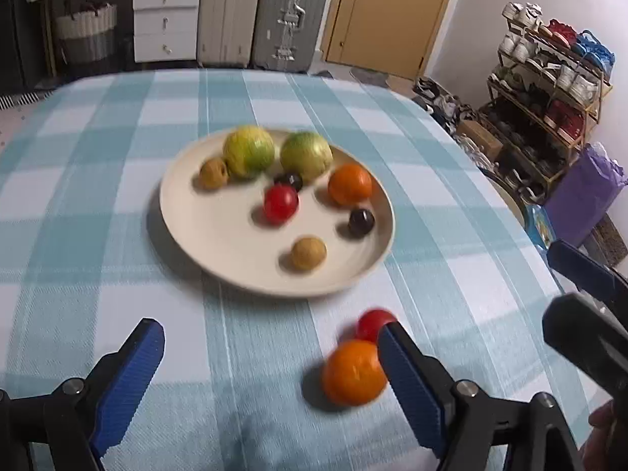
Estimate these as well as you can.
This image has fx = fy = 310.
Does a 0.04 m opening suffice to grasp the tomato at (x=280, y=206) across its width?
Yes

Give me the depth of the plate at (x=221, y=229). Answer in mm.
~247 mm

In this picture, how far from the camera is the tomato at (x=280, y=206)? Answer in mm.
~240 mm

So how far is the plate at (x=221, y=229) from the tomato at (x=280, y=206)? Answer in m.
~0.050 m

